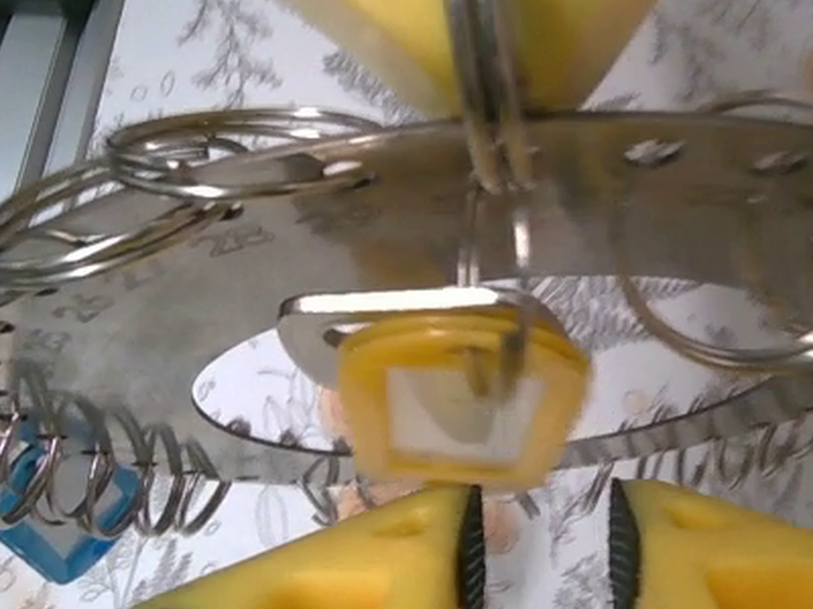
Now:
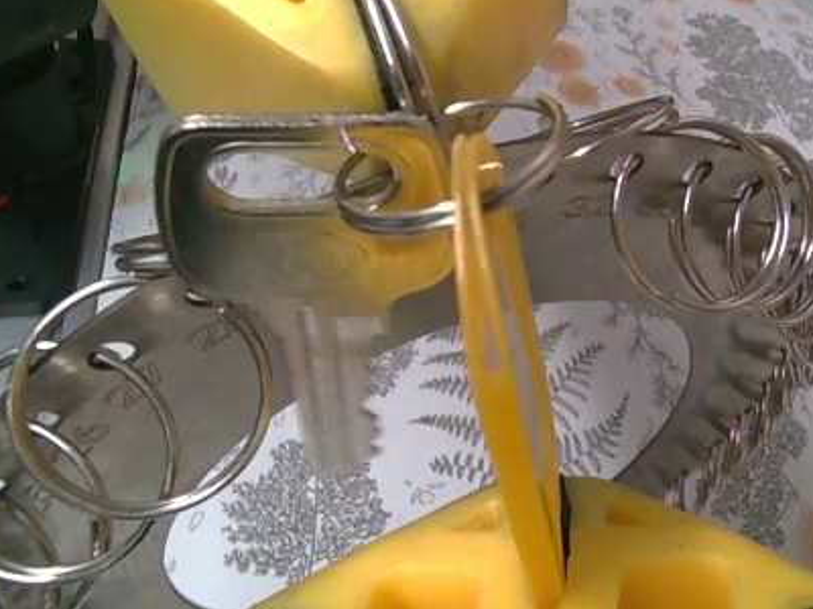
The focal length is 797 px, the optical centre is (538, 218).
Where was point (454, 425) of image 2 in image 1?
hidden
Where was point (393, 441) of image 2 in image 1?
hidden
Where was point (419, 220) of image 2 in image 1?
moved
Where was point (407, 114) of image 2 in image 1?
moved
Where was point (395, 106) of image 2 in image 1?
moved
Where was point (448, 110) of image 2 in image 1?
moved
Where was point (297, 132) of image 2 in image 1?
moved
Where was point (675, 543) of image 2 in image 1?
on the gripper
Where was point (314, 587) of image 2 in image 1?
on the gripper
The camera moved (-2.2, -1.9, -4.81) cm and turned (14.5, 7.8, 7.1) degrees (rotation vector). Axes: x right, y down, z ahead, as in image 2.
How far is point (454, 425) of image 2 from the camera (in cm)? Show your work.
Same point in image 1: hidden, so can't triangulate
Depth ~ 35.1 cm
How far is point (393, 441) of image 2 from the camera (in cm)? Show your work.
Same point in image 1: hidden, so can't triangulate
Depth ~ 34.1 cm
